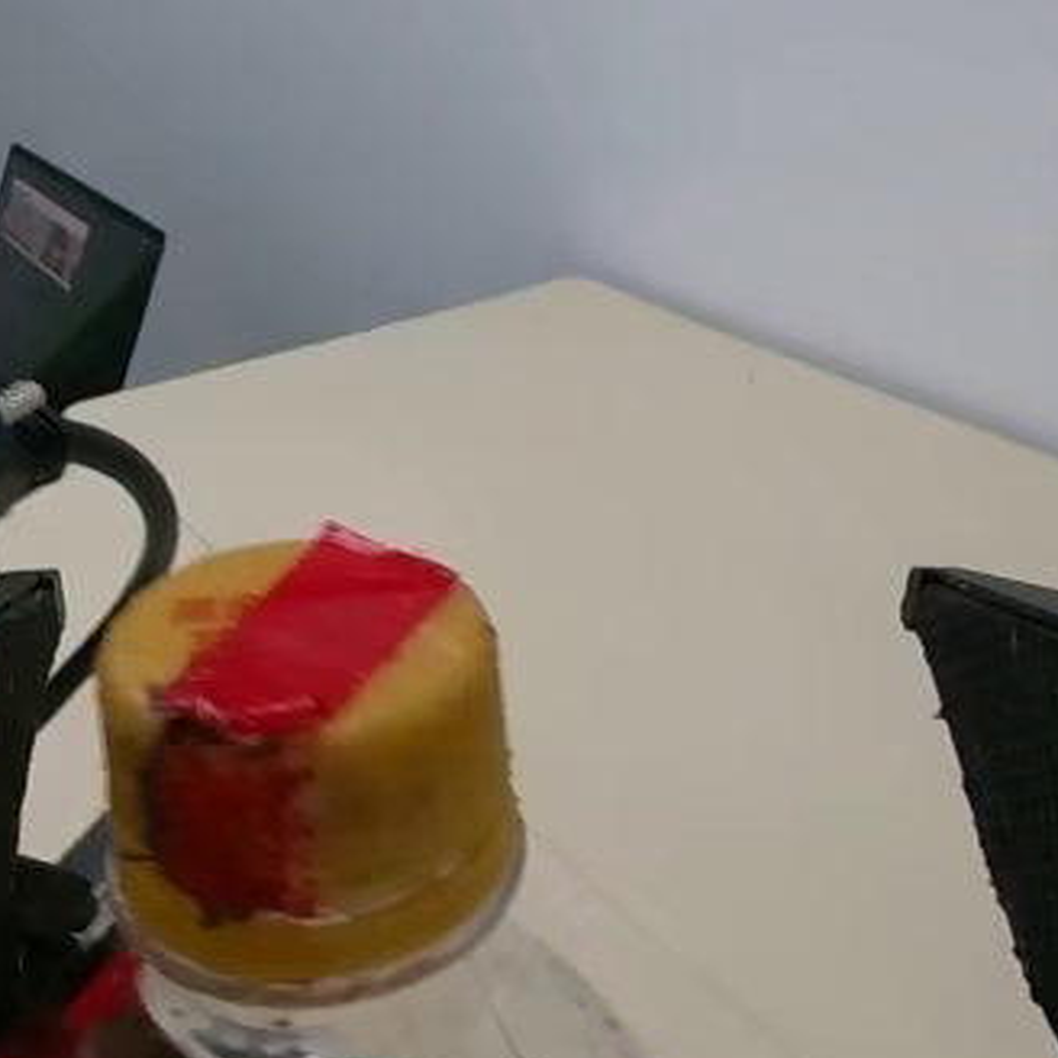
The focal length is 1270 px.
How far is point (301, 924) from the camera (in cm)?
8.4
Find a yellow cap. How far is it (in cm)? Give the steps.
Location: (317, 856)
Opposite edges: (107, 781), (505, 742)
Size in the image = √((505 - 107)² + (781 - 742)²) = 400 px
True size ≈ 2.7 cm
Distance from the camera = focal length × true size / size in the image = 1270 × 2.7 / 400 = 8.6 cm
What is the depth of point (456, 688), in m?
0.08
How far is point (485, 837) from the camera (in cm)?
8.3
